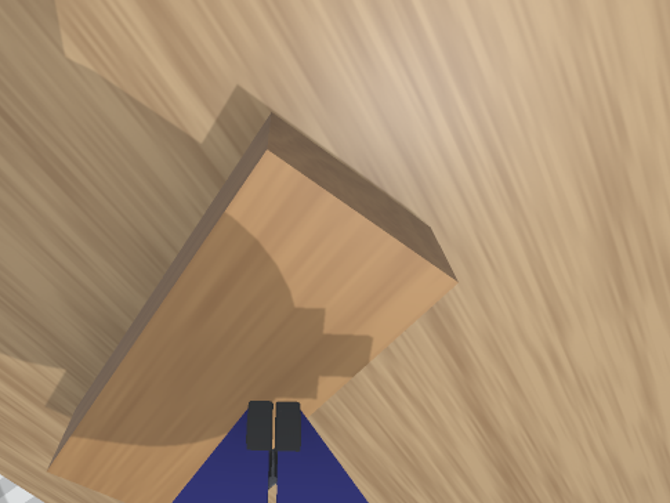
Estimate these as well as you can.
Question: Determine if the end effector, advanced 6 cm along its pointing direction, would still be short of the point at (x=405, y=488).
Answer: No.

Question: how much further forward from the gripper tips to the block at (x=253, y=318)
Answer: Approximately 1.1 cm.

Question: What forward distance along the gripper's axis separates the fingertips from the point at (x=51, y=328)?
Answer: Approximately 4.1 cm.

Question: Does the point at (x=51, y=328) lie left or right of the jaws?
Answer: Left.

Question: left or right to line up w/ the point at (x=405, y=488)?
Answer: Right.

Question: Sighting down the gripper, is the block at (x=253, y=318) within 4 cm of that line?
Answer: Yes.

